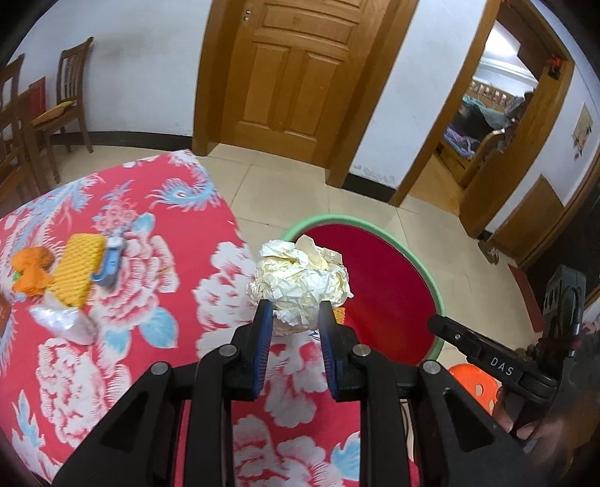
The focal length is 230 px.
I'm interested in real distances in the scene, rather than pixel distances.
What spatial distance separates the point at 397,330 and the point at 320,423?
0.257 meters

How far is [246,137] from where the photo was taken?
139.9 centimetres

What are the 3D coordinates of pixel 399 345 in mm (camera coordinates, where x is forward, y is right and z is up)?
(324, 163, -156)

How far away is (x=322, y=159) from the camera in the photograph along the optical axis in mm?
1485

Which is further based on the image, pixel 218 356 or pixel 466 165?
pixel 466 165

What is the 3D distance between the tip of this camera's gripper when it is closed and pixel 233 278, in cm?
10.0

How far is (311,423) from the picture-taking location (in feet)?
0.464

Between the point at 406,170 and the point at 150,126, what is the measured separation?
168.3cm

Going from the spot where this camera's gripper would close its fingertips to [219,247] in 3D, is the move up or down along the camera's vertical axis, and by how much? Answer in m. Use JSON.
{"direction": "up", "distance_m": 0.036}

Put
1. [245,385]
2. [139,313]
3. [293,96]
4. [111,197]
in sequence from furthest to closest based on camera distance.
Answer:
1. [293,96]
2. [111,197]
3. [139,313]
4. [245,385]

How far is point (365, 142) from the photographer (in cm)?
117.6

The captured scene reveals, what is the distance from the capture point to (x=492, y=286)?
1267 millimetres

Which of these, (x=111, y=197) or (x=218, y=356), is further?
(x=111, y=197)

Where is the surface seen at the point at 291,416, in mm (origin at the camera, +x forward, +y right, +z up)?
(143, -5, -128)

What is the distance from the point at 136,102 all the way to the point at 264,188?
42.59 inches

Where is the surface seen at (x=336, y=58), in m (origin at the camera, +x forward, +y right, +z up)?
(0.973, 0.220, 1.086)

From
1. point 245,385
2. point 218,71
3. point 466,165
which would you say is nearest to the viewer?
point 245,385

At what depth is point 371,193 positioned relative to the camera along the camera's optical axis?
142.5 cm

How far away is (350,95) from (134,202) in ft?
4.437

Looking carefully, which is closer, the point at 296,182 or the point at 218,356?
the point at 218,356

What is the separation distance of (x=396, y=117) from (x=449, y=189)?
1621mm

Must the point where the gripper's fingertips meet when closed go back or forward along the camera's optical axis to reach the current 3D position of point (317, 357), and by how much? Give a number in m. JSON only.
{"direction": "forward", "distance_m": 0.050}

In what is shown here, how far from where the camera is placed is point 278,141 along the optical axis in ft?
4.644

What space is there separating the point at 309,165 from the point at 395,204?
64.3 cm

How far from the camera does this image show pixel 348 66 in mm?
1001

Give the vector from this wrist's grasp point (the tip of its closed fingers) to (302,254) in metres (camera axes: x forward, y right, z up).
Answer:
(0.006, 0.003, 0.031)

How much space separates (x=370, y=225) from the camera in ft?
1.124
